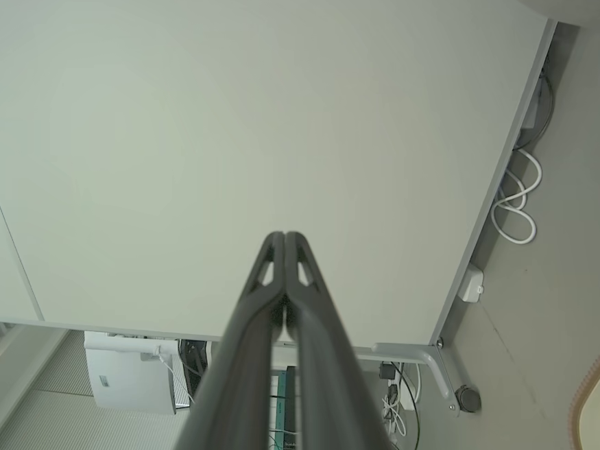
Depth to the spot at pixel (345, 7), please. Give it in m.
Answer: 0.580m or so.
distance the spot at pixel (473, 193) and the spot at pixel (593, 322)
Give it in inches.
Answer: 12.9in or so.
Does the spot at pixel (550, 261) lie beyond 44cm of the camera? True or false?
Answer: true
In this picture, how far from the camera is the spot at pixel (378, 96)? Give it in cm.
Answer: Close to 65.7cm.
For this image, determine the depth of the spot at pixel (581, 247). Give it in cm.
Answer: Depth: 59.7cm.
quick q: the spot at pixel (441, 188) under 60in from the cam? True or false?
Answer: true
